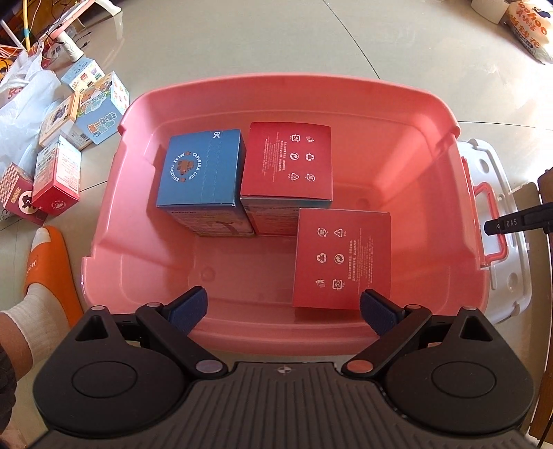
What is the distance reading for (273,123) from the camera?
205mm

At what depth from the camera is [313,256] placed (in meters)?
0.176

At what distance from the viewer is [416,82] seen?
1.214 ft

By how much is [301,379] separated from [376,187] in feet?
0.911

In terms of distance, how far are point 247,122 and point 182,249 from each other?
0.152 m

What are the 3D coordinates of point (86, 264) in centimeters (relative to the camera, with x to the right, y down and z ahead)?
(-13.5, 2.5, 13.8)

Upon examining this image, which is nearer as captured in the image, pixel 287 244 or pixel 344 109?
pixel 344 109

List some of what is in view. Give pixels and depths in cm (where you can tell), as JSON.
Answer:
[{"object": "pink bin", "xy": [429, 104], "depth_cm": 16.8}, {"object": "blue box", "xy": [202, 169], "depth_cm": 19.9}, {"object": "red box", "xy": [342, 257], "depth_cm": 17.4}, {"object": "black clip", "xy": [512, 223]}]

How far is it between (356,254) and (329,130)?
0.351 ft

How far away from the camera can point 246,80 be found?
174 millimetres

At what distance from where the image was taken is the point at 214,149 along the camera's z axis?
0.204m

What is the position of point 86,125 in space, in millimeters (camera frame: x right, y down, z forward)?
(-331, -175, 312)

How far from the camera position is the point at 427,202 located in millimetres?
195

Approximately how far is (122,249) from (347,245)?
0.171 meters

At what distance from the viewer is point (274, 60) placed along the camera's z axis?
391 mm

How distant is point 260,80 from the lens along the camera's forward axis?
0.572 ft

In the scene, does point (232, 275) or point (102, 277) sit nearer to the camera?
point (102, 277)

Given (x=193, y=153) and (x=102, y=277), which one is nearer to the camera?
(x=102, y=277)
